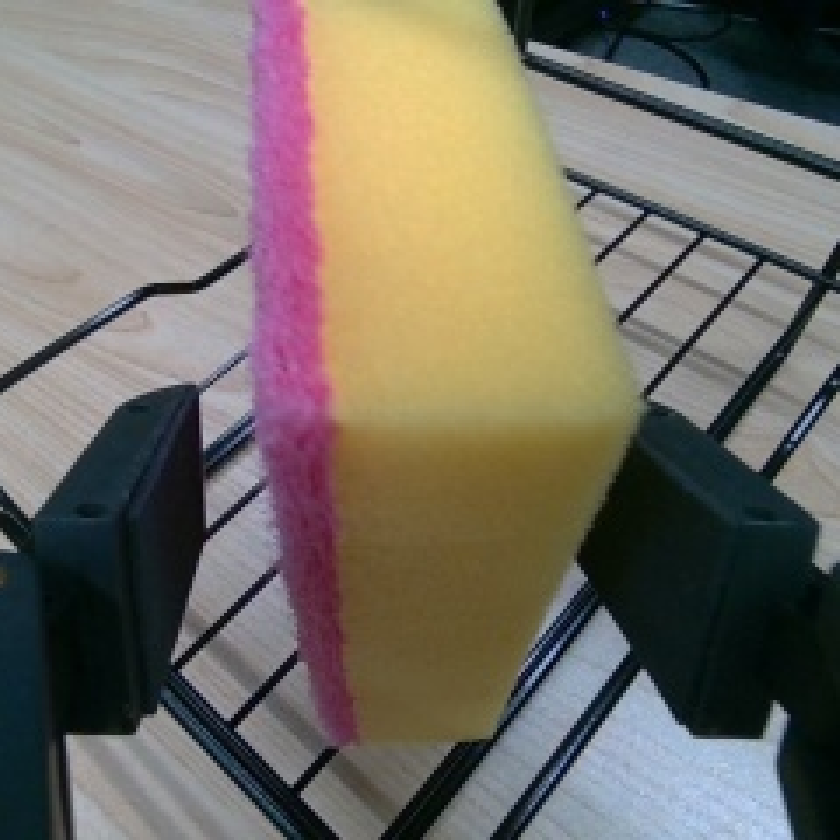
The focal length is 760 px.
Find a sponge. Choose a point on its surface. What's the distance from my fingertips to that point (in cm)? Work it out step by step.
Where the fingertips would meet: at (387, 464), depth ≈ 11.2 cm
Sponge: at (446, 351), depth ≈ 5.7 cm
Forward = object depth − fingertip depth = 5.7 − 11.2 = -5.5 cm
Right of the fingertips ≈ 0.0 cm
Down from the fingertips ≈ -1.2 cm
Total distance = √(forward² + right² + down²) = √((-5.5)² + 0.0² + (-1.2)²) = 5.6 cm
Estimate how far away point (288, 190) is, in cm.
6.8
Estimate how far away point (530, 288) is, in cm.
6.1
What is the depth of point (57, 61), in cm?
39.9
